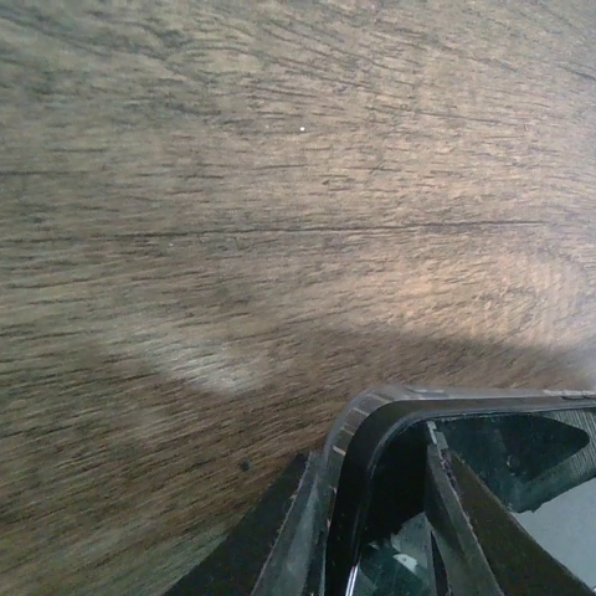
Q: What is the depth gap between the gripper fingertips and the phone case located at [394, 410], along the approach direction only? I need it in millimeters.
A: About 6 mm
Q: Give the two-axis move, ignoring depth, that centers the gripper on the phone case located at [394, 410]. I need it in millimeters.
A: Right: 4 mm, up: 12 mm
